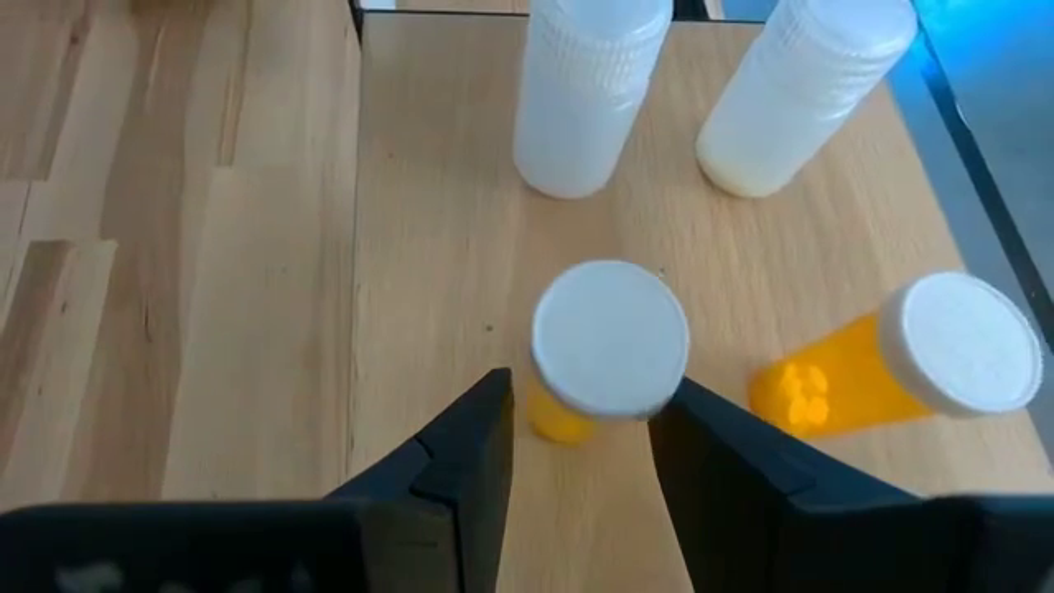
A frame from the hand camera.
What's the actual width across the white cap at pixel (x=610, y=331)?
2.5 centimetres

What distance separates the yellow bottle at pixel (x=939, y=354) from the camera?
9.3 centimetres

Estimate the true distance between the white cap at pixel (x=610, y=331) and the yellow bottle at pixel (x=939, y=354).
6.0 centimetres

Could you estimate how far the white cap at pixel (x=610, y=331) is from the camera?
8.6 centimetres

